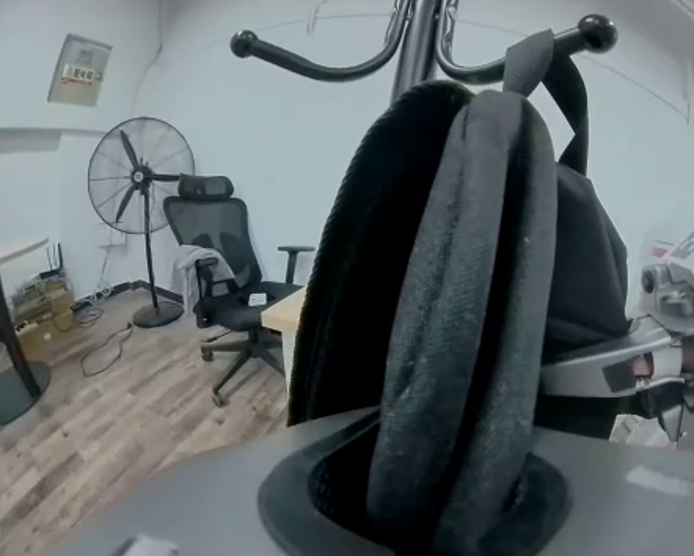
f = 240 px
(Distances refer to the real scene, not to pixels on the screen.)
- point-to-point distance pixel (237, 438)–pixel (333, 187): 1.3 m
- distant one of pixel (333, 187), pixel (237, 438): pixel (333, 187)
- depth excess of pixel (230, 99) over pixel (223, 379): 0.2 m
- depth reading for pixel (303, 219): 1.4 m
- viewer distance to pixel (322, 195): 1.3 m
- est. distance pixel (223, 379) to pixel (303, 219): 1.0 m
